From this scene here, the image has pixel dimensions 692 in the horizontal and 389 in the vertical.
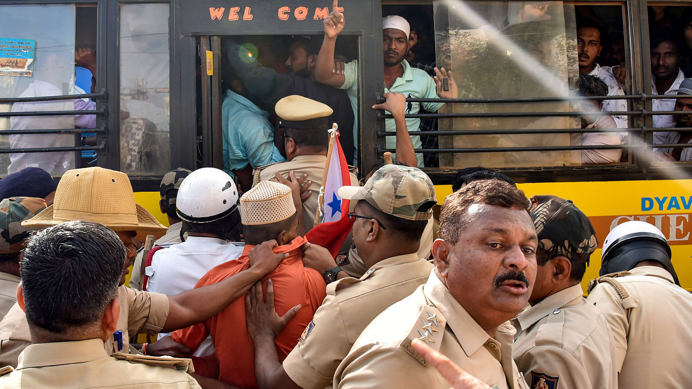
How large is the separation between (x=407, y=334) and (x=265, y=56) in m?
3.97

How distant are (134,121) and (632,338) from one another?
336 centimetres

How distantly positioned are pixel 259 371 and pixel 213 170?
4.04 feet

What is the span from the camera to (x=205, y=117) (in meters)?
3.94

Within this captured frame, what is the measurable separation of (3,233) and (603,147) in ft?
12.4

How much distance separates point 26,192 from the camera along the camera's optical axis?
3385mm

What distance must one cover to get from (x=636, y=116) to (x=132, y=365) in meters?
4.02

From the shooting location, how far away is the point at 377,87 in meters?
3.96

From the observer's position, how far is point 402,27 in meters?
4.36

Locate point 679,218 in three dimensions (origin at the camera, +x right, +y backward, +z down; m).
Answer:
(2.47, -4.04, 0.17)

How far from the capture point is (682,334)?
2270mm

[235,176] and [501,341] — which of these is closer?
[501,341]

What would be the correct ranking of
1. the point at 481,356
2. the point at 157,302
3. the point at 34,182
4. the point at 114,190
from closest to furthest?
the point at 481,356, the point at 157,302, the point at 114,190, the point at 34,182

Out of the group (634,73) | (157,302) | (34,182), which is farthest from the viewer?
(634,73)

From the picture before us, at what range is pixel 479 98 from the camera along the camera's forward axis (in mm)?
4156

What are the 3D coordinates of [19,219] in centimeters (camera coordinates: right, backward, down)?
(-142, -237, 11)

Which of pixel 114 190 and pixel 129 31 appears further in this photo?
pixel 129 31

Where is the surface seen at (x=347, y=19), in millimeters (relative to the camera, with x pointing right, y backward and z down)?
(10, -3971, -1277)

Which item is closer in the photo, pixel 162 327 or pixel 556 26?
pixel 162 327

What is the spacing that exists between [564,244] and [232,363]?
1461 mm

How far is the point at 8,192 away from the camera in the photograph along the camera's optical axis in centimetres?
334

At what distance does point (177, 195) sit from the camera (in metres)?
2.86

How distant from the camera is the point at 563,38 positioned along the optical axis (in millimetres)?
4215
